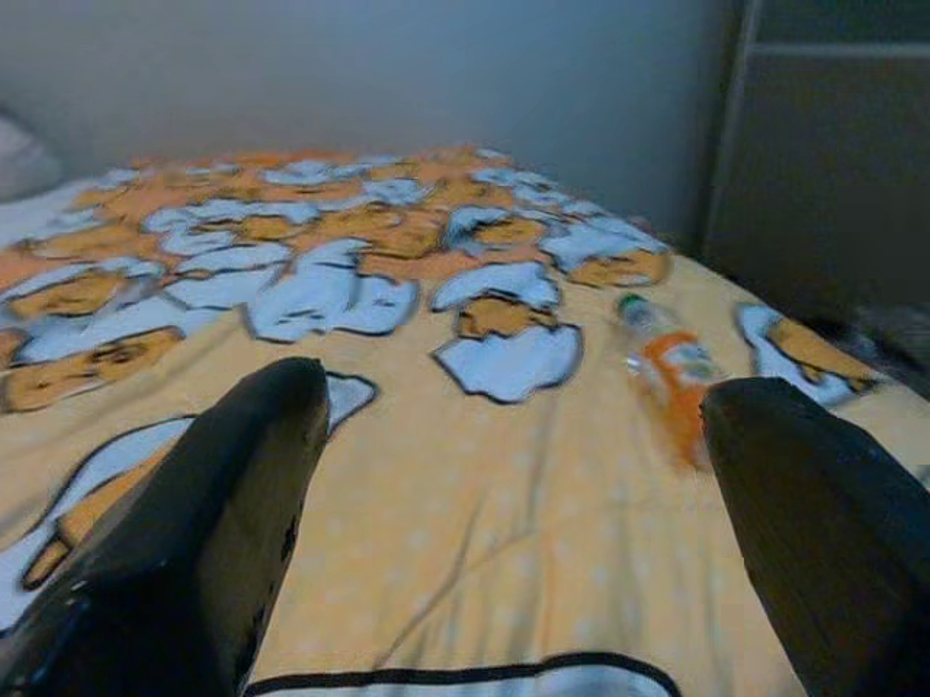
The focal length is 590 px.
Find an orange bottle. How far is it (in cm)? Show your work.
Position in the image: (666, 356)
Endpoints: (649, 393), (710, 358)
Size in the image = sqrt((710 - 649)**2 + (393 - 358)**2) = 70 px
Real size ~ 4.7 cm
Distance = focal length * real size / size in the image = 590 * 4.7 / 70 = 39.6 cm
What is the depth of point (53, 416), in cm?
42.3
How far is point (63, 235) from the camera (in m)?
0.821
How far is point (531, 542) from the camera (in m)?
0.320
